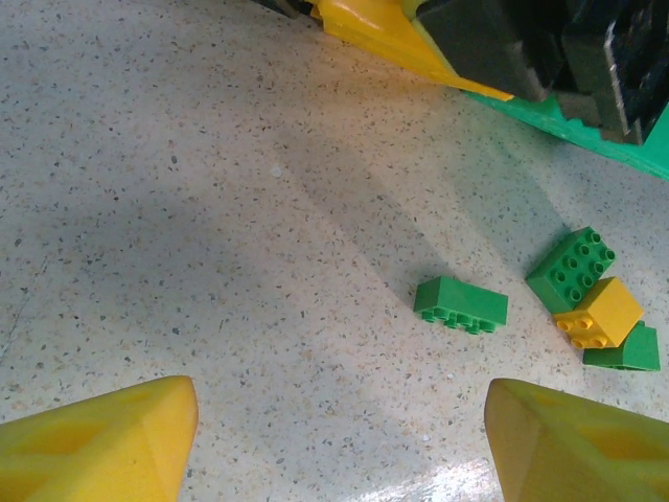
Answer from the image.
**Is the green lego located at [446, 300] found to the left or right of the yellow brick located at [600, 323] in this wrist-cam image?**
left

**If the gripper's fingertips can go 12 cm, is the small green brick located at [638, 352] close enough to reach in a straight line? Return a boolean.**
false

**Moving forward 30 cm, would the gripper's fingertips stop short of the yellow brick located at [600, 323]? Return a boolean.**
false

